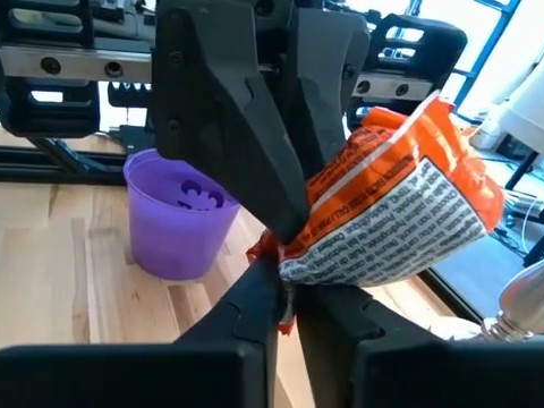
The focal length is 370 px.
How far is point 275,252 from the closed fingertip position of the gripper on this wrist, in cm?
1.1

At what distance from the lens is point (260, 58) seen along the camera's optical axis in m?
0.143

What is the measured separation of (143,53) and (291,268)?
0.097 meters

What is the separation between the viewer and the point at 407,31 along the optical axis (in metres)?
0.159

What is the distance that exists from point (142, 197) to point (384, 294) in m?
0.375

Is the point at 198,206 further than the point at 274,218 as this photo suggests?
Yes

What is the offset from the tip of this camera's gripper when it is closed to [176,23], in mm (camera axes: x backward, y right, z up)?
(0, -35, 74)

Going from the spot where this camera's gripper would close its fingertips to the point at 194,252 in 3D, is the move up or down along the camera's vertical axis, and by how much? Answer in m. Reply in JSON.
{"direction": "down", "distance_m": 0.038}

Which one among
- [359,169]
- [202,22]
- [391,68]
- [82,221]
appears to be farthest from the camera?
[82,221]

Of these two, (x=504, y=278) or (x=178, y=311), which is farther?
(x=504, y=278)

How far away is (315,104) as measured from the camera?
11.2 centimetres

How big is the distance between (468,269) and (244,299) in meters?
2.851

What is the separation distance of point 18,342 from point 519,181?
464.3 centimetres

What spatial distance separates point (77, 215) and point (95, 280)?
0.127 m

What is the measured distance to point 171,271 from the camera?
43.8 cm

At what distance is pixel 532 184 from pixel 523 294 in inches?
173.18

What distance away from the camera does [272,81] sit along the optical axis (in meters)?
0.141

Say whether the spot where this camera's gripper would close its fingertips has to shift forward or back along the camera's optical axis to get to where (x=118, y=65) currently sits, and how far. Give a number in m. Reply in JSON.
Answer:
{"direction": "forward", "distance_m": 0.020}

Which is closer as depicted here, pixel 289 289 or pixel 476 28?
pixel 289 289

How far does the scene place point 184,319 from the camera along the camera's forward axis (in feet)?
1.326

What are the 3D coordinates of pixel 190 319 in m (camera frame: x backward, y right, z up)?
(-0.407, -0.091, -0.129)

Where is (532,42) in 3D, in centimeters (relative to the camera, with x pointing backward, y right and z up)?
(-455.5, 314.0, 195.5)

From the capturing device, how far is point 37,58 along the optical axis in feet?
0.391

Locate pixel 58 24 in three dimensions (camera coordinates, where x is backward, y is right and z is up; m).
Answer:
(-0.124, -0.075, 0.063)

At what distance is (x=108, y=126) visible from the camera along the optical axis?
718 mm

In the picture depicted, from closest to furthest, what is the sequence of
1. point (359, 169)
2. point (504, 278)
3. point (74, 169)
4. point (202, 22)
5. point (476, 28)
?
point (359, 169) → point (202, 22) → point (74, 169) → point (504, 278) → point (476, 28)

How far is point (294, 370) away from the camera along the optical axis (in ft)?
1.285
